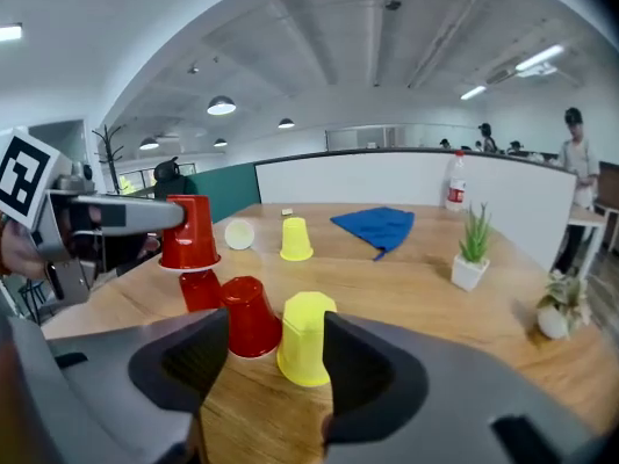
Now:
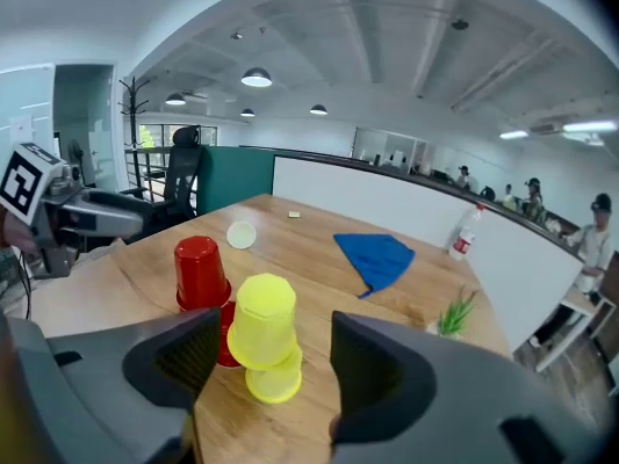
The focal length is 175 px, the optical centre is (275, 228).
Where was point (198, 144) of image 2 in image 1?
[179, 175]
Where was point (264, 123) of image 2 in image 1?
[238, 148]
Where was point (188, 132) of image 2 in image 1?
[168, 166]
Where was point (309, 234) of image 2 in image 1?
[306, 224]
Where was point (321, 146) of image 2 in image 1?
[296, 152]
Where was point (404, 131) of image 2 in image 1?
[371, 122]
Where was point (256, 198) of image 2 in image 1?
[246, 209]
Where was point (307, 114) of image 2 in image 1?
[276, 130]
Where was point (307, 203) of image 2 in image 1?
[296, 202]
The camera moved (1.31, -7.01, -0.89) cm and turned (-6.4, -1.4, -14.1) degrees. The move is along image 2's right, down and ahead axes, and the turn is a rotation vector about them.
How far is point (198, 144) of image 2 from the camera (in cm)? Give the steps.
Match in image 1: (179, 175)
Lens distortion: too large to triangulate
Depth: about 114.1 cm
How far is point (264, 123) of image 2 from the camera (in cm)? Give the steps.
Match in image 1: (238, 148)
Lens distortion: too large to triangulate
Depth: about 564.1 cm
